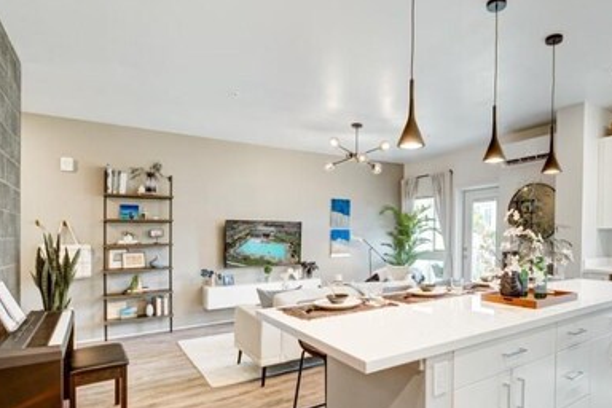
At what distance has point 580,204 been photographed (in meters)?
3.65

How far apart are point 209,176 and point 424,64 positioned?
12.3 ft

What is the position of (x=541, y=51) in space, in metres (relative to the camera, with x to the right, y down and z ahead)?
(1.84, -1.18, 2.73)

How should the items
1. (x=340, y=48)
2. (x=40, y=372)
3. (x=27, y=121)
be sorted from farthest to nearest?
(x=27, y=121) > (x=340, y=48) > (x=40, y=372)

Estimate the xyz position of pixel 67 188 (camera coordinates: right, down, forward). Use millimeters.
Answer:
(-2818, -157, 5188)

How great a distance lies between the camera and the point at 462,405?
136 cm

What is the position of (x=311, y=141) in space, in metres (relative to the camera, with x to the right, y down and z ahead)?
(0.16, -0.93, 5.82)

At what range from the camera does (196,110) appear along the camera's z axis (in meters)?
4.66

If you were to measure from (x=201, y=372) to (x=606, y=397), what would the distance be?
3.32 metres

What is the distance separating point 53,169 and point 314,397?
4.21 m

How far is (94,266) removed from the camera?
206 inches

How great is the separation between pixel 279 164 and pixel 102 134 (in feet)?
7.79

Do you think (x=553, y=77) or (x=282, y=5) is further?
(x=553, y=77)

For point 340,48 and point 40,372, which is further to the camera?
point 340,48

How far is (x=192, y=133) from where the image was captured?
5690mm

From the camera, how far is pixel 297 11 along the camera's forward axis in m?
2.51

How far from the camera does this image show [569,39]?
2.52 meters

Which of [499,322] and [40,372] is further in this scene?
[40,372]

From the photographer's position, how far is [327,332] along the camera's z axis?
60.2 inches

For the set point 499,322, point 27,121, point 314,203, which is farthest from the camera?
point 314,203

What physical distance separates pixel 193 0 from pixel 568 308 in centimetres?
278

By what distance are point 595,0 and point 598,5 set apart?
0.23ft

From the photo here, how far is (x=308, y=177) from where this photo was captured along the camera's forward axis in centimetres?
654
